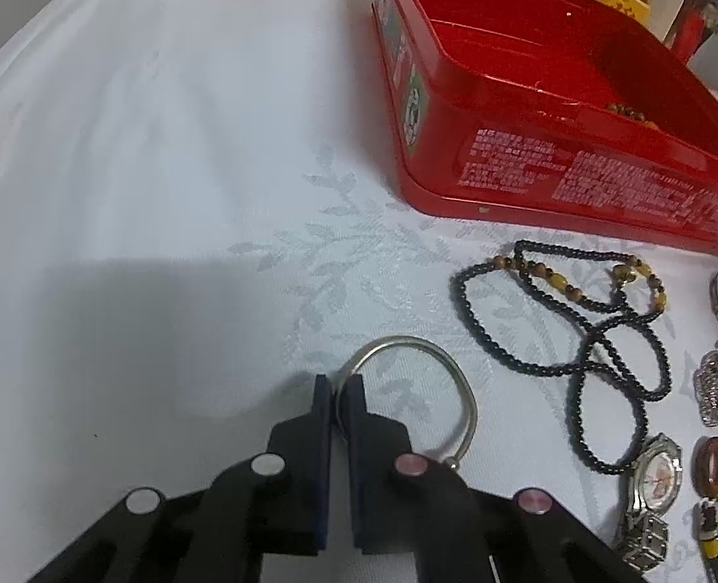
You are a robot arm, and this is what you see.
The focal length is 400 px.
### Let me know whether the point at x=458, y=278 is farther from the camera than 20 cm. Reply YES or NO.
NO.

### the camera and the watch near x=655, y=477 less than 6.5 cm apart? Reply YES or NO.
NO.

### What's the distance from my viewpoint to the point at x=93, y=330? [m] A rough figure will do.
0.12 m.

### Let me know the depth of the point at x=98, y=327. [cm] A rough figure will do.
12 cm.

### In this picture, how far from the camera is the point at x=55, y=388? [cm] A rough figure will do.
11 cm.

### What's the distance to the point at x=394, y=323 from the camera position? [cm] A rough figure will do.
14 cm.

